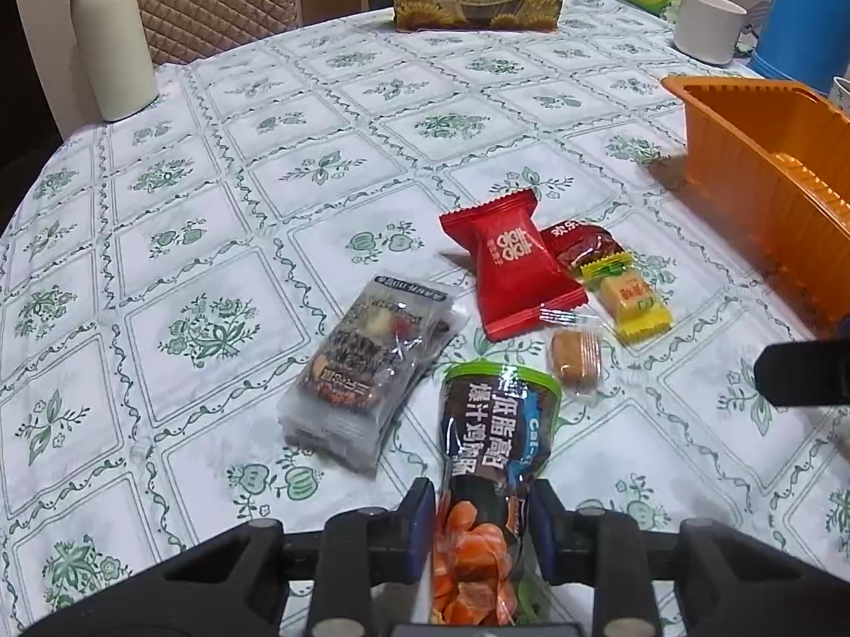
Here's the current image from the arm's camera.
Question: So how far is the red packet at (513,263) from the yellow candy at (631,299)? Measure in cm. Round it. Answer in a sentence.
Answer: The 3D distance between the red packet at (513,263) and the yellow candy at (631,299) comes to 6 centimeters.

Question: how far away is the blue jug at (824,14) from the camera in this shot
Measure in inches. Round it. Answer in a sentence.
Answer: The distance between the lens and the blue jug at (824,14) is 14 inches.

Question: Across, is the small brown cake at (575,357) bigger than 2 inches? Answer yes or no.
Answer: No.

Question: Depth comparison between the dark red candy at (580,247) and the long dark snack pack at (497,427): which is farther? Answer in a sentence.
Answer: Comparing how far the dark red candy at (580,247) and the long dark snack pack at (497,427) are from the camera, the farther is the dark red candy.

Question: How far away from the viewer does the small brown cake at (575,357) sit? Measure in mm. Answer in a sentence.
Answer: In camera coordinates, the small brown cake at (575,357) has a depth of 205 millimeters.

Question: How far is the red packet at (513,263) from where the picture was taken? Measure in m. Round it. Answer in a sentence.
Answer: Looking through the camera, the red packet at (513,263) is about 0.22 meters away.

